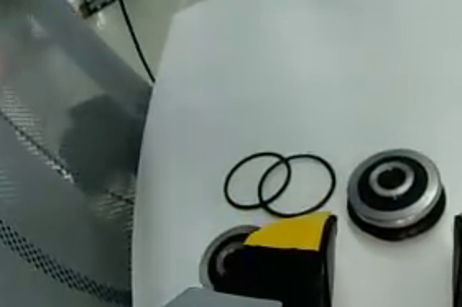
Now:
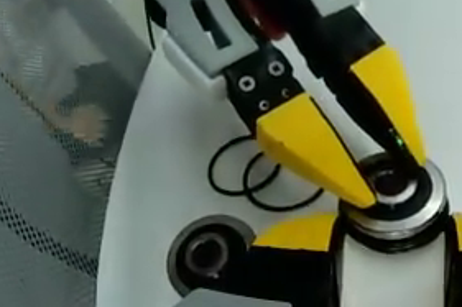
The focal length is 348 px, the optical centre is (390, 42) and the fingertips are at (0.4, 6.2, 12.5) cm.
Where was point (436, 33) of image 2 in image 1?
[423, 37]
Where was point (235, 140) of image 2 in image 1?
[249, 157]
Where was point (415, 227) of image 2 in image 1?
[416, 214]
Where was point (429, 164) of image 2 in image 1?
[424, 159]
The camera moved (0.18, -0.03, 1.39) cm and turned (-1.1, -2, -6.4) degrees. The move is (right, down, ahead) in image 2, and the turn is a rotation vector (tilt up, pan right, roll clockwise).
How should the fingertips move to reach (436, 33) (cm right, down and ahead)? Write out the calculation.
Same point in image 1: (423, 37)
Lens distortion: small
Without the rotation = (423, 37) rotated by (1.1, 2, 6.4) degrees = (436, 35)
Parallax in y = 35 - 33 = 2 px, too small to triangulate
Estimated depth: about 27.2 cm
Right of the camera = (x - centre x) * depth / focal length = (436 - 390) * 27.2 / 348 = 3.6 cm
Down from the camera = (y - centre y) * depth / focal length = (33 - 42) * 27.2 / 348 = -0.7 cm
From the fingertips = (right, down, depth) - fingertips = (3.6, -0.7, 27.2) - (0.4, 6.2, 12.5) = (3.2, -6.9, 14.7) cm
If I closed now, would that point be between the fingertips? no
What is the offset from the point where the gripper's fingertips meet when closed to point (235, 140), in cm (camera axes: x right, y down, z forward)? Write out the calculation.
Same point in image 1: (249, 157)
Lens distortion: too large to triangulate
Estimated depth: about 18.0 cm
Right of the camera: about -8.9 cm
Down from the camera: about 5.6 cm
From the fingertips = (right, down, depth) - fingertips = (-8.9, 5.6, 18.0) - (0.4, 6.2, 12.5) = (-9.3, -0.6, 5.5) cm
If I closed now, would that point be between the fingertips? no
